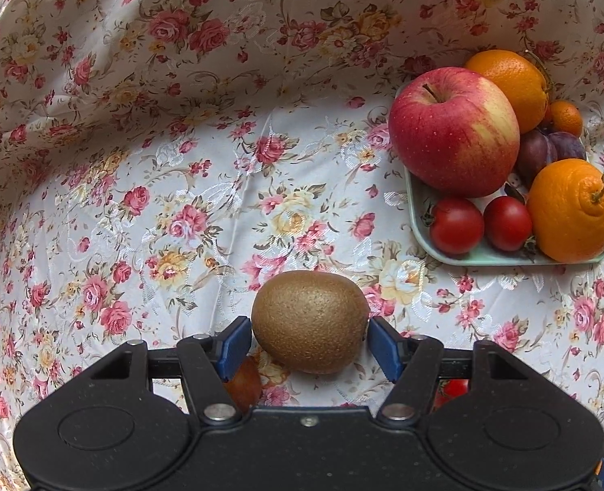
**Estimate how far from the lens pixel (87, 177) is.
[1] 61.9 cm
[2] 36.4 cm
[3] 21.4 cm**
3

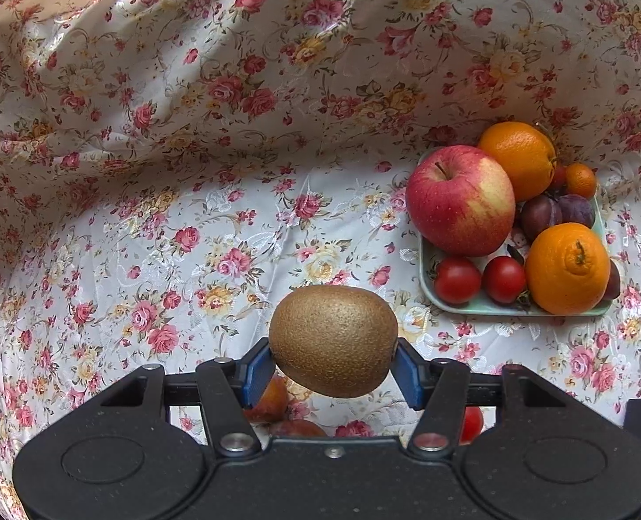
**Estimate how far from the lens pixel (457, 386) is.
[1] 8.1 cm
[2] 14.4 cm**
1

